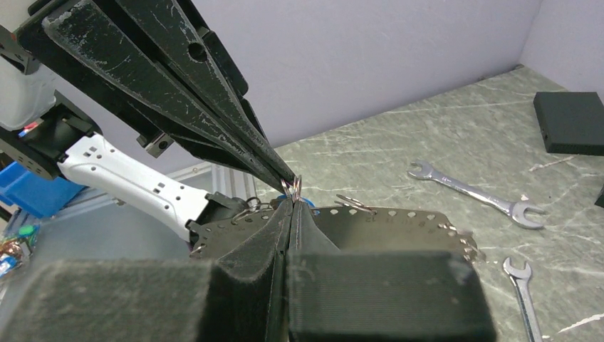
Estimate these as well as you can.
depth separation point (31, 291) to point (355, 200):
53 cm
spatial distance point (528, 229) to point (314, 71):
47 cm
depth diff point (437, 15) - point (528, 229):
17 cm
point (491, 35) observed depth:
70 cm
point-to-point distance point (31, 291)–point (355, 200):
54 cm
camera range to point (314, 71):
65 cm
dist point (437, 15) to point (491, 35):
17 cm
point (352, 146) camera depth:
67 cm
